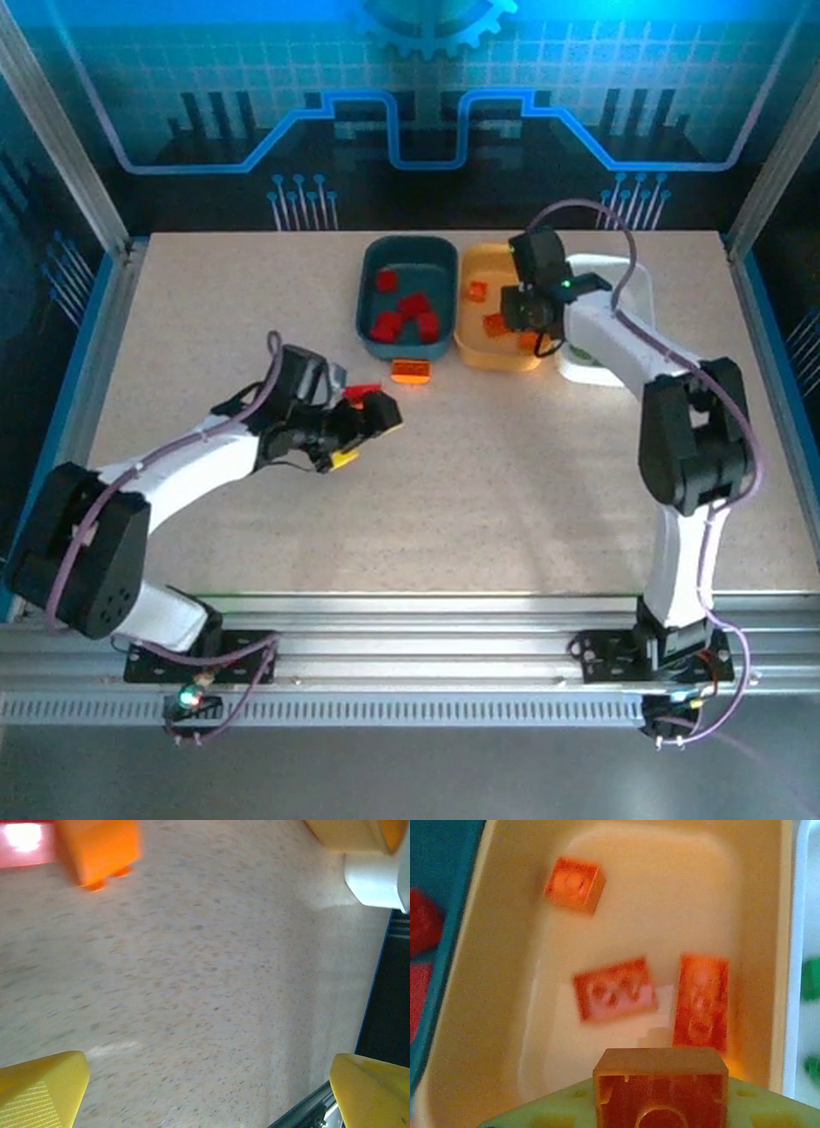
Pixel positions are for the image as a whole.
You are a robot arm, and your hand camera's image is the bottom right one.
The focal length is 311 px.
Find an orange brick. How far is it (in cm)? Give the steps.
Pixel: (660, 1102)
Opposite edges: (596, 1106), (726, 1106)
Apparent size = 726 - 596 = 130 px
Real size ≈ 2.9 cm
Depth = focal length × real size / apparent size = 311 × 2.9 / 130 = 6.9 cm
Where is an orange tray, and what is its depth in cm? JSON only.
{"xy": [758, 881], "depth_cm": 18.8}
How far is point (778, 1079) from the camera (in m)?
0.136
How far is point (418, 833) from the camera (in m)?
0.235
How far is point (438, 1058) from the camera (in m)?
0.142
